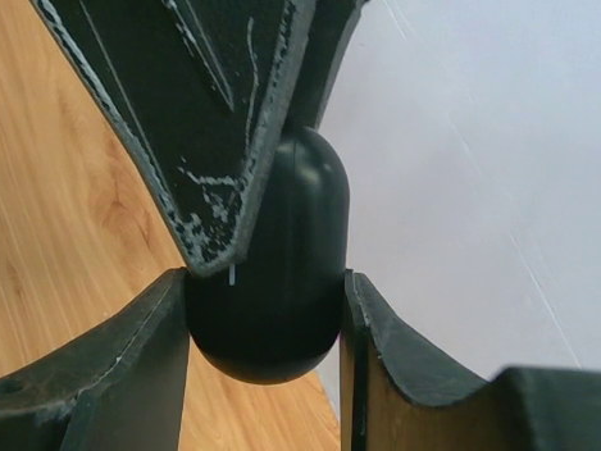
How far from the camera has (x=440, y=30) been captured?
0.457 metres

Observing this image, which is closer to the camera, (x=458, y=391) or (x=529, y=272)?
(x=458, y=391)

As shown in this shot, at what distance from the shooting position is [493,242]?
1.481 feet

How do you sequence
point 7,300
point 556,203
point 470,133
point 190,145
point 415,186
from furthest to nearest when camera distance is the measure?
point 415,186, point 470,133, point 556,203, point 7,300, point 190,145

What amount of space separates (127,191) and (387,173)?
0.232 meters

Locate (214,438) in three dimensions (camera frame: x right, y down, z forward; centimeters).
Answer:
(-6.9, 17.0, 43.7)

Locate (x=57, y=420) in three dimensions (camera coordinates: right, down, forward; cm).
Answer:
(-2.8, 2.2, 6.2)

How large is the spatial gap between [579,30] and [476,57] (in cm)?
7.4

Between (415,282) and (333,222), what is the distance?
1.243 feet

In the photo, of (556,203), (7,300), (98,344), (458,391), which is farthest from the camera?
(556,203)

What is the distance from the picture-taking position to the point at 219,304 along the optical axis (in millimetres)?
127

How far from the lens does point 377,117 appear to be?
49.5 centimetres

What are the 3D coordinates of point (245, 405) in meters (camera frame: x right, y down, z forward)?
(-0.048, 0.156, 0.475)

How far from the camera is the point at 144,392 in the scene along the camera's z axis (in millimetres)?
96

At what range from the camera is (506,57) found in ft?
1.415

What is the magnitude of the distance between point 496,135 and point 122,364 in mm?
411

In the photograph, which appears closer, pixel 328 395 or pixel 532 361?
pixel 532 361

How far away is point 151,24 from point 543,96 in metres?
0.379

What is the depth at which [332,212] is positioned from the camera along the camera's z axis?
0.128 metres

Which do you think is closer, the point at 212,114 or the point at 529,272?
the point at 212,114

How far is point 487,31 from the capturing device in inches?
17.17

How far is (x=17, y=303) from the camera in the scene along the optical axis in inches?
14.45

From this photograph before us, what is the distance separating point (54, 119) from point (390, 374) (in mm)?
453
